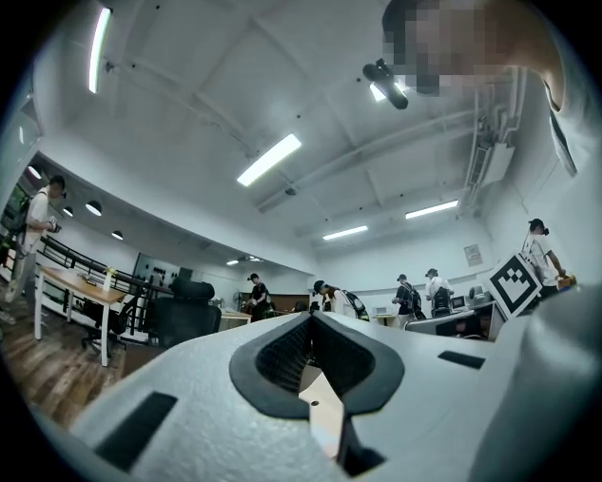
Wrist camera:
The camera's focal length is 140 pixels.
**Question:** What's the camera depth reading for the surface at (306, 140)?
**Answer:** 2.24 meters or so.

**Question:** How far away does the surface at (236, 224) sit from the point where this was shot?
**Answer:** 3.22 meters, roughly.

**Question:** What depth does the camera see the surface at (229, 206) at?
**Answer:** Somewhere near 3.16 meters.

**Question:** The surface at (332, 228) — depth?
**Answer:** Looks like 4.22 meters.

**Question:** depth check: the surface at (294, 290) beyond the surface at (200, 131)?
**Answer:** yes

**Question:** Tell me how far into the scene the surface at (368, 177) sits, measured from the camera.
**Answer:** Approximately 2.69 meters.

